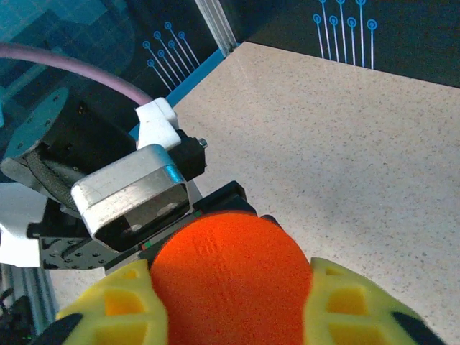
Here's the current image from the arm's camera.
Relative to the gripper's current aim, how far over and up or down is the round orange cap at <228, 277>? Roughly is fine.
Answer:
left by 0 centimetres / up by 1 centimetre
